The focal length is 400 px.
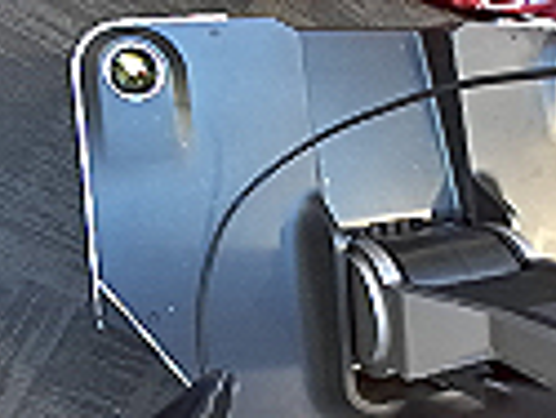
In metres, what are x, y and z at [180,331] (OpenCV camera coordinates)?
(-0.091, 0.114, 0.369)

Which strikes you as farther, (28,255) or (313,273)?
(28,255)

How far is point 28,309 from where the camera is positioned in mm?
654

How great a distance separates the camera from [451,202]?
1.549 feet

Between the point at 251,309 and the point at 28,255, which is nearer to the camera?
the point at 251,309

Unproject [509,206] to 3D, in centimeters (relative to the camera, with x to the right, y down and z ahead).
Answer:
(25.9, -0.2, 44.3)

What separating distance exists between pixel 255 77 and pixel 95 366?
575mm

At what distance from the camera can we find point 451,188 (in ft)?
1.55

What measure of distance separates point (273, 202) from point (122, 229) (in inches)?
5.67

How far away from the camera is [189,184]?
37.5 centimetres

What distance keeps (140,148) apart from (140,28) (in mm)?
107

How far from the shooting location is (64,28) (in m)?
0.65

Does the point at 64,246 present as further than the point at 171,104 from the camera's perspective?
Yes

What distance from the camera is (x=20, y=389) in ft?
2.13

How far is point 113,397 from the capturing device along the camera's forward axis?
2.252ft

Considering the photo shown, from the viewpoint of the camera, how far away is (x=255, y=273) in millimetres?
393

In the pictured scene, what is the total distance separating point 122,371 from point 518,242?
2.114 feet

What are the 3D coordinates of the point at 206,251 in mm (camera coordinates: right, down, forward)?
(-68, 41, 380)

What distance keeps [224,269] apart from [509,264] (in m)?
0.26

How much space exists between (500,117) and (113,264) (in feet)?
1.49

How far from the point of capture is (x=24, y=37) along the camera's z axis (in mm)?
635
